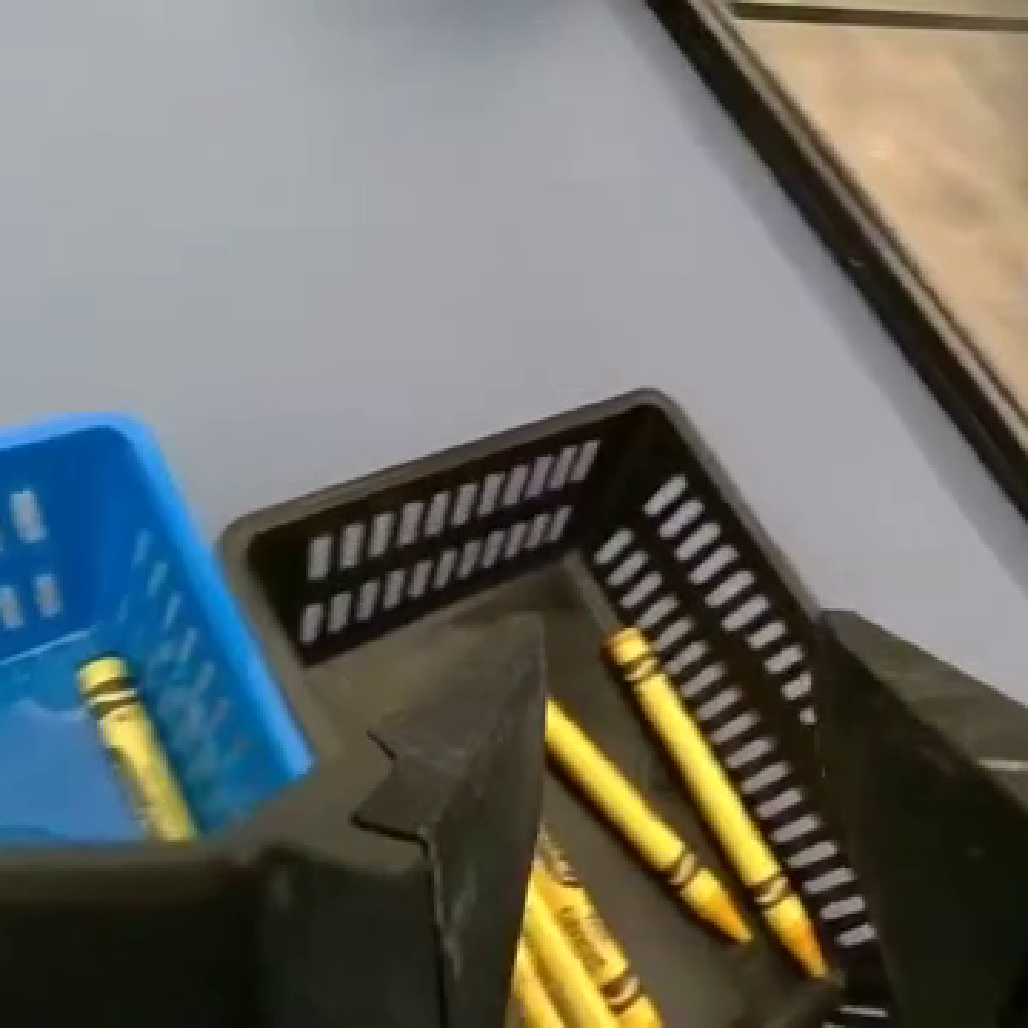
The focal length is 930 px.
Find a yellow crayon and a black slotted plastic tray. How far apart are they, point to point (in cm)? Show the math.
Yellow crayon: pixel (723, 812), depth ~ 22.2 cm
Black slotted plastic tray: pixel (572, 526), depth ~ 23.8 cm
Gap across the image ~ 7.7 cm
Depth gap = 23.8 - 22.2 = 1.6 cm
Distance = sqrt(gap across the image**2 + depth gap**2) = sqrt(7.7**2 + 1.6**2) = 7.9 cm
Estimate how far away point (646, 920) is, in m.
0.208
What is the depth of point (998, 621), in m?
0.305
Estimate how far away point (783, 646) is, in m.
0.213
